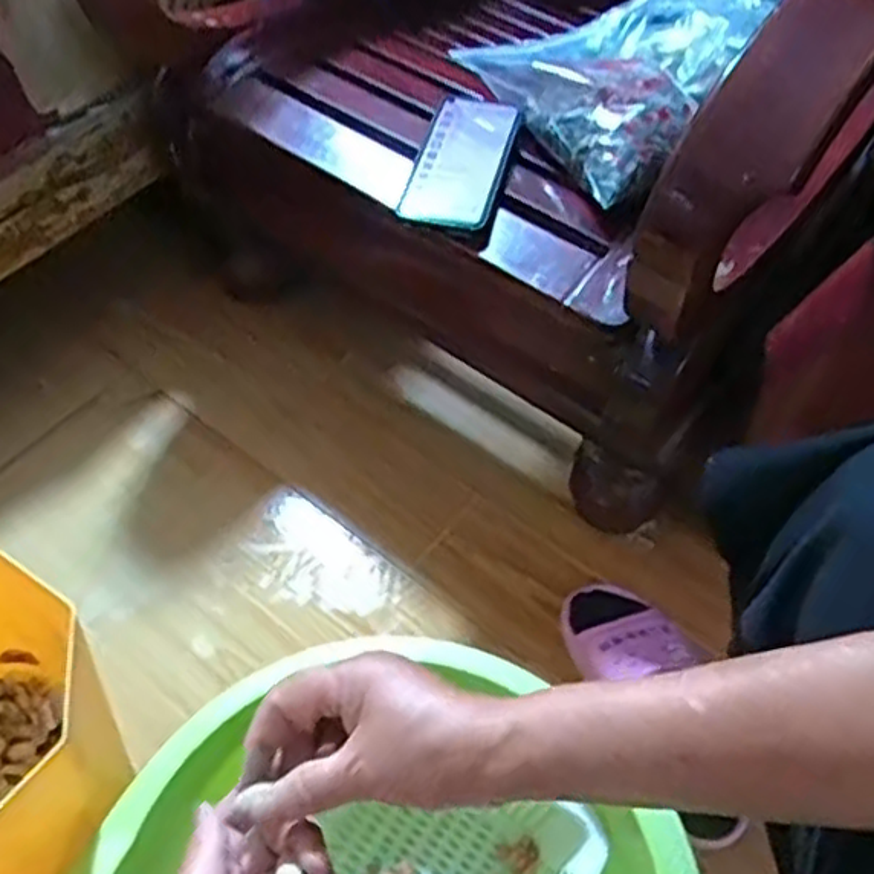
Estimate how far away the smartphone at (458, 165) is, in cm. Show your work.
Opposite edges: (481, 101), (440, 228)
Physical size across the line of sight ~ 11.7 cm
Size in pixels = sqrt((481 - 440)**2 + (228 - 101)**2) = 133 px
Focal length ~ 910 px
Distance from the camera = focal length * physical size / size in pixels = 910 * 11.7 / 133 = 80.1 cm
